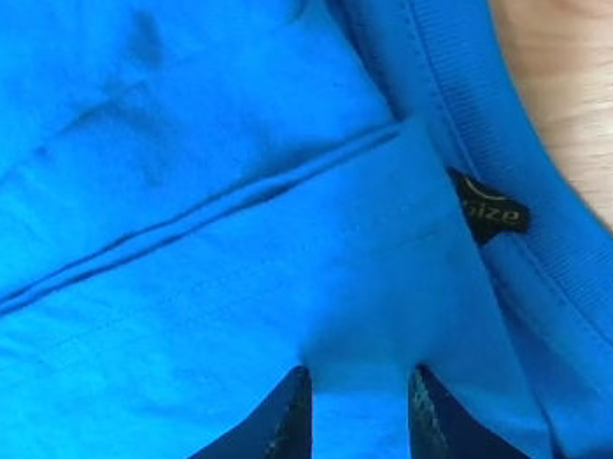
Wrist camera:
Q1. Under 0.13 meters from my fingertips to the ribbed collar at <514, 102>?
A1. Yep

